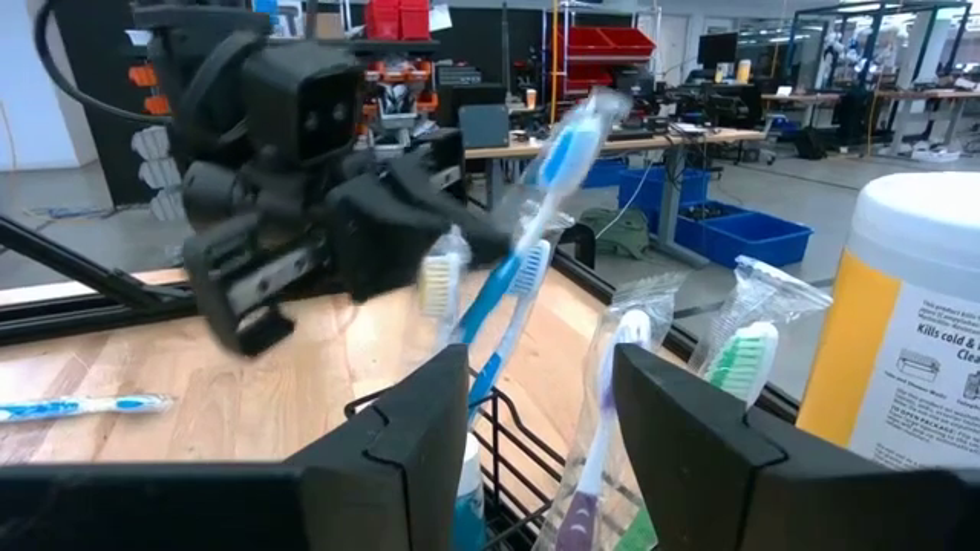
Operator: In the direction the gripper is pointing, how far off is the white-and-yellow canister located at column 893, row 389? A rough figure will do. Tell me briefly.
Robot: 0.07 metres more.
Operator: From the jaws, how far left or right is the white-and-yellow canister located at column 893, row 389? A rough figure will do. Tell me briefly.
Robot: My estimate is 0.15 metres right.
